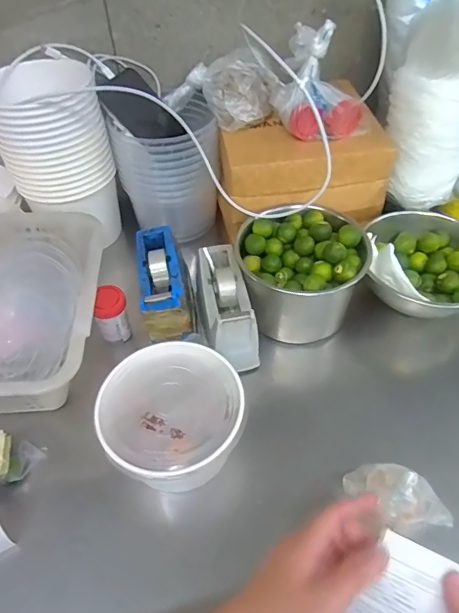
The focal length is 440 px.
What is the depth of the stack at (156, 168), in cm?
65.2
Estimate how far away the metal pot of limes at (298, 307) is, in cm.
55.4
